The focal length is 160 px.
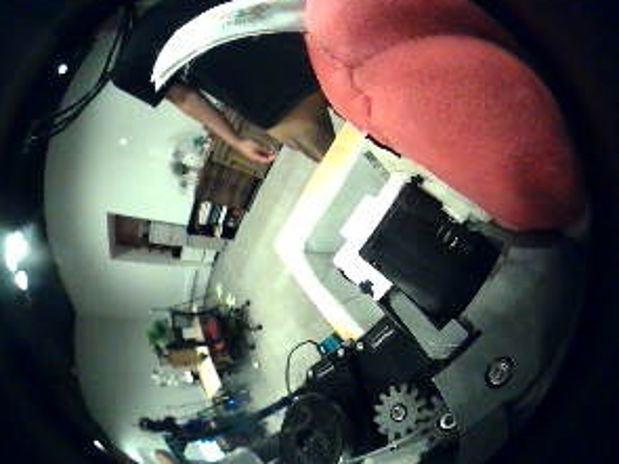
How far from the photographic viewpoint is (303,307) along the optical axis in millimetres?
1426

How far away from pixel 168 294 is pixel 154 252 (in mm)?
1106

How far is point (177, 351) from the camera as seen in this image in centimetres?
154.7

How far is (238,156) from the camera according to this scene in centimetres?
180.2

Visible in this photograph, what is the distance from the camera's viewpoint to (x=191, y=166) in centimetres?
175.7

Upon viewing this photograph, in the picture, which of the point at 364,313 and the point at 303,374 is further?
the point at 303,374

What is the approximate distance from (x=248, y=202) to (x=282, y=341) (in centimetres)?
198.9

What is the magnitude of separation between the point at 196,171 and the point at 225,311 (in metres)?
2.43

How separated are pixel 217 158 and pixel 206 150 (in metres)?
0.39

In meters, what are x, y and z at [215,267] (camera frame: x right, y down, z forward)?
(-2.080, 0.796, 3.114)

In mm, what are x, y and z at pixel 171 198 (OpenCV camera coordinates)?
(-2017, -502, 1792)

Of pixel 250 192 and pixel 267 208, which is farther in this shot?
pixel 250 192

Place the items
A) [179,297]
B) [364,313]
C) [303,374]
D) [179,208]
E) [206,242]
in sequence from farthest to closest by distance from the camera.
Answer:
[179,297] → [206,242] → [179,208] → [303,374] → [364,313]

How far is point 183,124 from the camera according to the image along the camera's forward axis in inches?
55.42

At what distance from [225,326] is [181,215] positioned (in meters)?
1.81

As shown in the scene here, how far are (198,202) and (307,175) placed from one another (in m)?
1.67

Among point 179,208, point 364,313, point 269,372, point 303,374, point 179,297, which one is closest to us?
point 364,313

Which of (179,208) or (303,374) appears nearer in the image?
(303,374)

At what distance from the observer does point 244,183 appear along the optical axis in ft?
7.06

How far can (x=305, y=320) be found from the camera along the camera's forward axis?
138.8 cm

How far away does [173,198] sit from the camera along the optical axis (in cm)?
181.3

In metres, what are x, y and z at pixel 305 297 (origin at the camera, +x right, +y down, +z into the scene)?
(-0.034, 0.614, 1.431)

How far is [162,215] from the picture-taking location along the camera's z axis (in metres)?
1.82
